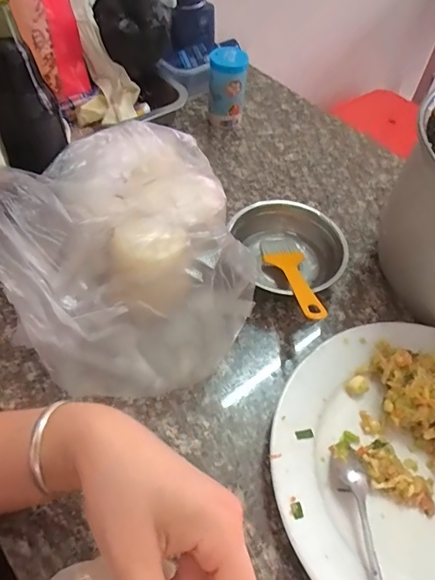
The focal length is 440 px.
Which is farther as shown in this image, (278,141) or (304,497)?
(278,141)

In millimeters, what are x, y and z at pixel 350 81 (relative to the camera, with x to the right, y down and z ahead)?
(427, -668, 1414)

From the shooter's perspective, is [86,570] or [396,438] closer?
[86,570]

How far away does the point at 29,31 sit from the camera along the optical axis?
44.2cm

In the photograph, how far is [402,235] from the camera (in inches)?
16.12

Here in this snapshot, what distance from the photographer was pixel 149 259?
0.374 meters

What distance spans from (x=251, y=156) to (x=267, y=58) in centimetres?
47.8

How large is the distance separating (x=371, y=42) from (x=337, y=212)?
1.073 meters

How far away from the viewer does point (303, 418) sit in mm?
351

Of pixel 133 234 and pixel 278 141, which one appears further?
pixel 278 141

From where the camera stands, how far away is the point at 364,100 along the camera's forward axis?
118.8cm

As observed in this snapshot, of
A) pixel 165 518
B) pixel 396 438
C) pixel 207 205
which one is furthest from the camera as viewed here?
pixel 207 205

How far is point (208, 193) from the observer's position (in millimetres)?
413

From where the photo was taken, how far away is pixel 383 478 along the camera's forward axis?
327mm

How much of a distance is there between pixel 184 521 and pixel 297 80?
3.504 feet

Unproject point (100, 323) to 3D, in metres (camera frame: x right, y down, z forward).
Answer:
(-0.092, 0.026, 0.345)

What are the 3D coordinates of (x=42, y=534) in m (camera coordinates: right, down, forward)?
(-0.124, 0.173, 0.312)

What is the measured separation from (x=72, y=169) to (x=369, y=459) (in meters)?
0.344

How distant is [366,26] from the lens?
1.001 metres

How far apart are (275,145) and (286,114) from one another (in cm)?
7.5

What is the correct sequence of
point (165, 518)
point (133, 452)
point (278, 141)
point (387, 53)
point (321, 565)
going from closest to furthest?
point (165, 518)
point (133, 452)
point (321, 565)
point (278, 141)
point (387, 53)

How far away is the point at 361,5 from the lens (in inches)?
36.26

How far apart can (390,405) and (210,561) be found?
20.7 cm
